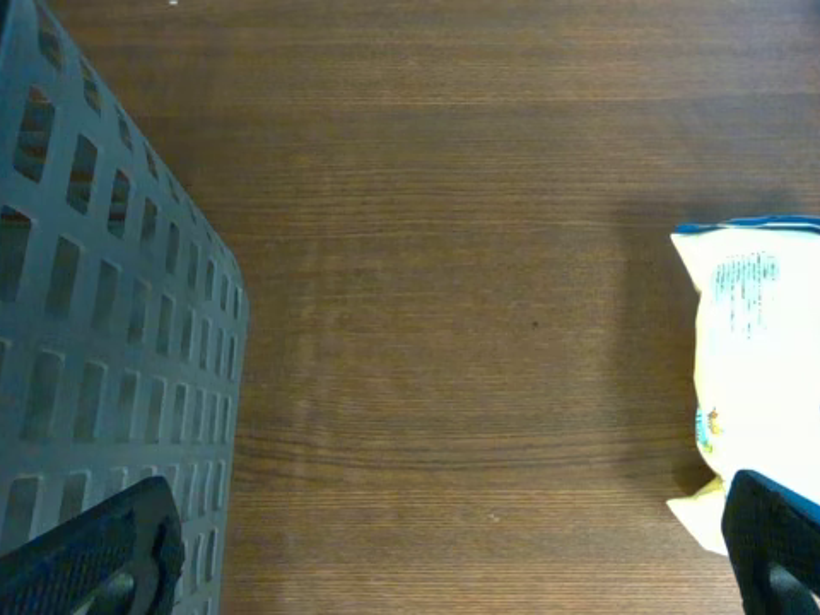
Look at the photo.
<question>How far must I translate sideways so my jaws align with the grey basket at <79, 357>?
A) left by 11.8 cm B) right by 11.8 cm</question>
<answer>A</answer>
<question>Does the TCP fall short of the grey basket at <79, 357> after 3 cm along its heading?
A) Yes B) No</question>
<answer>A</answer>
